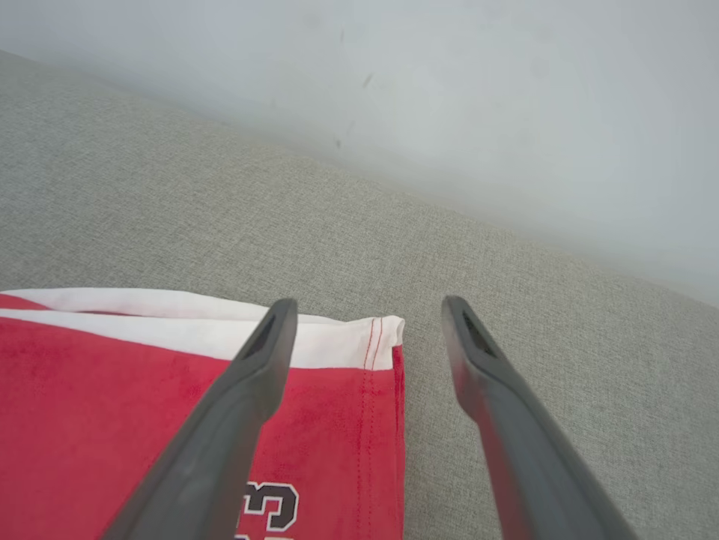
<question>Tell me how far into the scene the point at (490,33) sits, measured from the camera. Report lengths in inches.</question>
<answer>13.1 inches.</answer>
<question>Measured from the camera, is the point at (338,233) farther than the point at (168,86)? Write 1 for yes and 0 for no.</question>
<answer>0</answer>
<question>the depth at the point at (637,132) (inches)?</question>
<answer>13.1 inches.</answer>
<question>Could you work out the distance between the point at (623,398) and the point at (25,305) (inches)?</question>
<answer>13.8 inches.</answer>
